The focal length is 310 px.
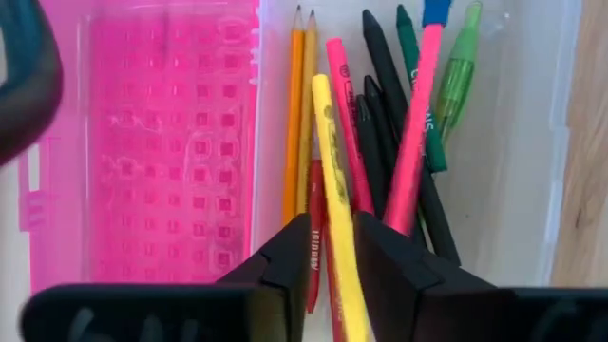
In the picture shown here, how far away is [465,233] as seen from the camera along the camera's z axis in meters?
0.165

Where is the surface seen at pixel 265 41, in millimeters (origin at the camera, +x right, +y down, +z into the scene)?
(-20, -64, 148)

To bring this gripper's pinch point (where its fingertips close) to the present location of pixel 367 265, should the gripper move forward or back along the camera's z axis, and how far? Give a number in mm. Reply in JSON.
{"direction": "back", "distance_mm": 23}

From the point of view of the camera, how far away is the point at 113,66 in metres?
0.192

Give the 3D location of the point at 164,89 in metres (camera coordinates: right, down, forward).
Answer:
(-0.087, -0.052, 0.187)

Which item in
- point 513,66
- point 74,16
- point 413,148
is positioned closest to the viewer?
point 413,148

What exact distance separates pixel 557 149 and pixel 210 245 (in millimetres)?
199

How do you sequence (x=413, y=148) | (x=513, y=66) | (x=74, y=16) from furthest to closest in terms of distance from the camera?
(x=74, y=16), (x=513, y=66), (x=413, y=148)

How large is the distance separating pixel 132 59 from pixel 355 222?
176 mm

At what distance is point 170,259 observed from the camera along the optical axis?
196mm

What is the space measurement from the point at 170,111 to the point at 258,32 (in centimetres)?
8.0

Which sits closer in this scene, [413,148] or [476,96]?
[413,148]

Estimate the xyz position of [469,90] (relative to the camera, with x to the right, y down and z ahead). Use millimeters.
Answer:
(85, -43, 158)

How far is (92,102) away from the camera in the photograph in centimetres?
19.6

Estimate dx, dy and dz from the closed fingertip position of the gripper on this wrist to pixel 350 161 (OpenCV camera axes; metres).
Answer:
(0.013, -0.026, 0.053)

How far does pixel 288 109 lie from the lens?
0.548ft

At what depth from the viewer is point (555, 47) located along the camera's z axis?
0.152m

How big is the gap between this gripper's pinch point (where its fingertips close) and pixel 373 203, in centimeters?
5.2

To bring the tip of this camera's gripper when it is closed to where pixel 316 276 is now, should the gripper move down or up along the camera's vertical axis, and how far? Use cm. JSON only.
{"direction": "down", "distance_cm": 3.8}

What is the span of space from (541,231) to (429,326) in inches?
5.84

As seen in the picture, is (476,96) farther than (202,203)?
No

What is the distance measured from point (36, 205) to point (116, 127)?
63 millimetres

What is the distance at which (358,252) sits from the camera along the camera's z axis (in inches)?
3.73

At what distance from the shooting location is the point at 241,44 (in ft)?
0.580

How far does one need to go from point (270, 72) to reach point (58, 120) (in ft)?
0.451

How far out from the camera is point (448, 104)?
0.153 m

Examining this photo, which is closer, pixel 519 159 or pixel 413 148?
pixel 413 148
